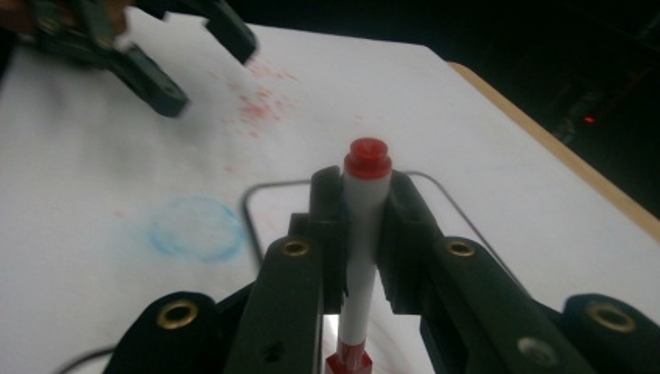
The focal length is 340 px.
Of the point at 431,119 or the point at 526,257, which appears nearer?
the point at 526,257

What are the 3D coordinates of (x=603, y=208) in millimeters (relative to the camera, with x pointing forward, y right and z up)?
(332, 271, -21)

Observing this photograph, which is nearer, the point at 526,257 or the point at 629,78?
the point at 526,257

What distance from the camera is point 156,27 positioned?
339 mm

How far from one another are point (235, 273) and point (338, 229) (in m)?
0.12

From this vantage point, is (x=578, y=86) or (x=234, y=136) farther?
(x=578, y=86)

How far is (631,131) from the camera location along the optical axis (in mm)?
1480

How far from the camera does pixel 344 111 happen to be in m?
0.33

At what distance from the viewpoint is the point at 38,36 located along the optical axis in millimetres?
160

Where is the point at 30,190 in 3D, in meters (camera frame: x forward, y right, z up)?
(0.176, -0.157, -0.002)

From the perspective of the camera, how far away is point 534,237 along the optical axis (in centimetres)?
26.7

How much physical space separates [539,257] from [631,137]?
171.2 cm

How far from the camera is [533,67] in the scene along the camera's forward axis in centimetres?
130.5

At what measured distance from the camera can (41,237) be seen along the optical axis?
160 millimetres

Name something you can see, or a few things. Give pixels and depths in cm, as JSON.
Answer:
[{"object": "red-capped marker", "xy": [365, 232], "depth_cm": 9.1}]

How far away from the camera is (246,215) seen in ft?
0.66

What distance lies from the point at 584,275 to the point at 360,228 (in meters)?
0.25

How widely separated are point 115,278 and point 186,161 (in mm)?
88
